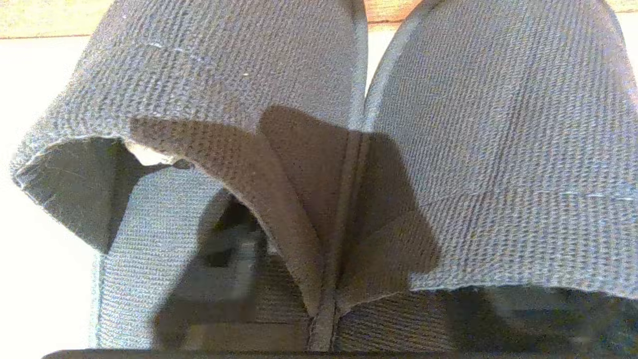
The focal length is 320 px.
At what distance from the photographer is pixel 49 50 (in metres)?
0.175
